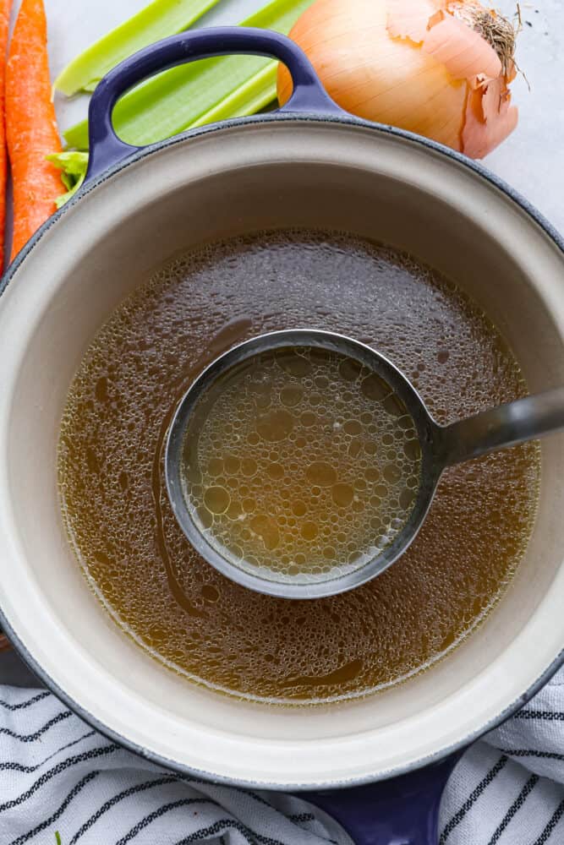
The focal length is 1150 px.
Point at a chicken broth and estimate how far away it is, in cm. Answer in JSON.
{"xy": [153, 535], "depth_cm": 48.3}
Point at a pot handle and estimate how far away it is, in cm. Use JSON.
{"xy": [192, 51], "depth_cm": 44.8}
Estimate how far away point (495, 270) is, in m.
0.47
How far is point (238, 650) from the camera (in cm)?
48.0
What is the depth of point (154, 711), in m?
0.45
